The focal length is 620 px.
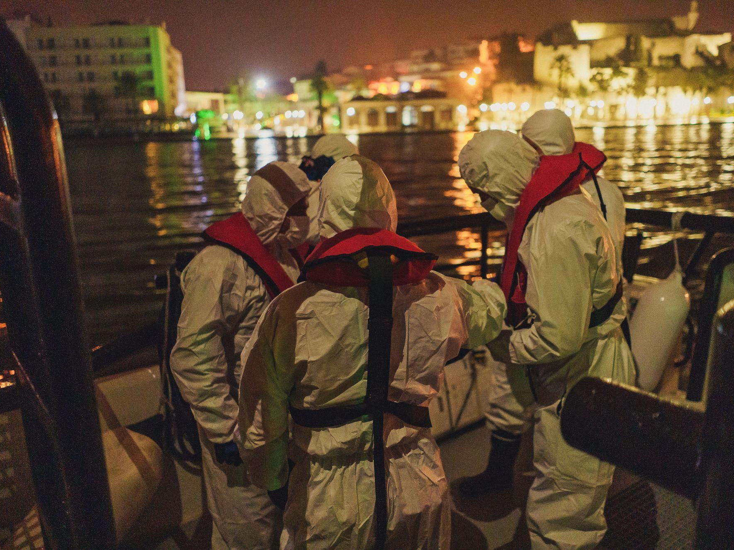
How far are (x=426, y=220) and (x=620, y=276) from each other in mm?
1834

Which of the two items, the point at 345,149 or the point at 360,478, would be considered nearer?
the point at 360,478

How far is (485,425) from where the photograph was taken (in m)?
4.12

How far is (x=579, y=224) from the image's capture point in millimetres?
2460

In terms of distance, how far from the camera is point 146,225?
17.4 m

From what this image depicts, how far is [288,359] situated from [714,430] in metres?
1.41

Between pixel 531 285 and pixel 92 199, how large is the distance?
23.4 metres

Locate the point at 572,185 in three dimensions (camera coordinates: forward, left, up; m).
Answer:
(2.62, -0.87, 0.38)

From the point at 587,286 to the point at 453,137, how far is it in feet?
247

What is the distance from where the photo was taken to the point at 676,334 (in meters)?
3.38

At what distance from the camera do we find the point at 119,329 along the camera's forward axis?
9234 mm

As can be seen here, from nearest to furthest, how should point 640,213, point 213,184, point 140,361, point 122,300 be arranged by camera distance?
1. point 640,213
2. point 140,361
3. point 122,300
4. point 213,184

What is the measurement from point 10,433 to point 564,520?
2.28 meters

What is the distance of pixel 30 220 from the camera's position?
1033mm

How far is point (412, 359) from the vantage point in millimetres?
1955

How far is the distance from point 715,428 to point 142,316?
1000 centimetres

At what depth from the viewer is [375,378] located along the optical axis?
73.8 inches

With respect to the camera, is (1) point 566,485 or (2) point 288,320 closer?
(2) point 288,320

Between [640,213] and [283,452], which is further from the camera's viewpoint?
[640,213]

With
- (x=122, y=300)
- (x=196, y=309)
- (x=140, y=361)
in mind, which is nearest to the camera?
(x=196, y=309)

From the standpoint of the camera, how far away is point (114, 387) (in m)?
3.10

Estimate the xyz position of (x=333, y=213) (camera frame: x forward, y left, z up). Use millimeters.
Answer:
(1925, 104, 191)

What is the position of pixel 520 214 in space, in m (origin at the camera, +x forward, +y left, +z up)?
(2.68, -0.67, 0.26)
